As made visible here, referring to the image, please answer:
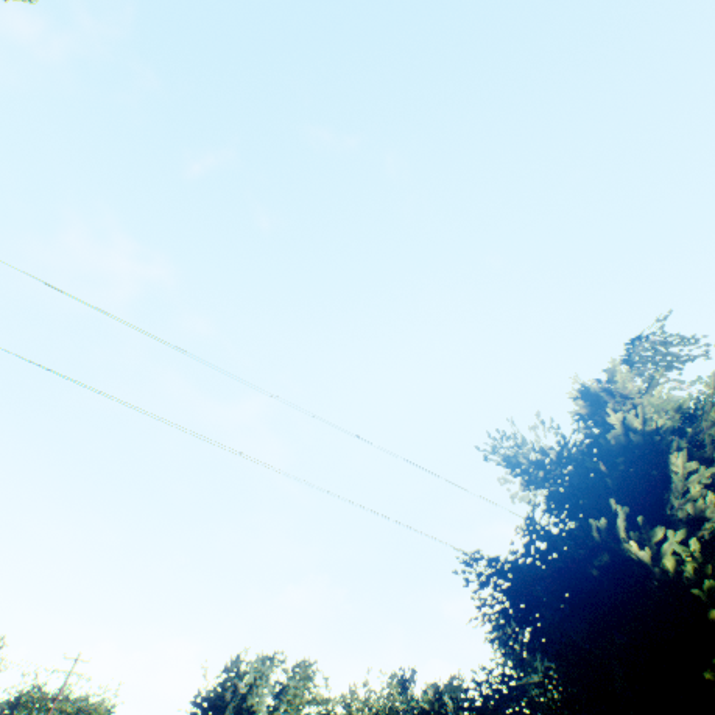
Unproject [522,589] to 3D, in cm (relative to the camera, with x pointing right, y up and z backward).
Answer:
(351, -497, -999)

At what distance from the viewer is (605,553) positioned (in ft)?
18.0

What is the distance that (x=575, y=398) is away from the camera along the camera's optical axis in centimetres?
811

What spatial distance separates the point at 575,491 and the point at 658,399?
196 centimetres

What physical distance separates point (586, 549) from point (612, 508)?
1.94 ft

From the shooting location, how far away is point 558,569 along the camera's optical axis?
19.4 ft

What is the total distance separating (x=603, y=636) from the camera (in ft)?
19.4

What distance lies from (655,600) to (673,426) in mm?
2394

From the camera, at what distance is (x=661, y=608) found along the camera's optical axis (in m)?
5.21

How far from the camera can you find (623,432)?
646cm

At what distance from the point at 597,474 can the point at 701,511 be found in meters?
1.33

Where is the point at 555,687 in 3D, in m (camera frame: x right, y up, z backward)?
(4.80, -8.05, -11.23)

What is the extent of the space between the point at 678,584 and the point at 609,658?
4.46 ft

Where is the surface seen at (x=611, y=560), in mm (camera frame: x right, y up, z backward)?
(2969, -2397, -5435)

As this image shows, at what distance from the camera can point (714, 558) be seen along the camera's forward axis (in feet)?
16.7

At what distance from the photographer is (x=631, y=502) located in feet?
21.0

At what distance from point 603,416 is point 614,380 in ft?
2.24

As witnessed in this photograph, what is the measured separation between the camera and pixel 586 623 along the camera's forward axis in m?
6.02
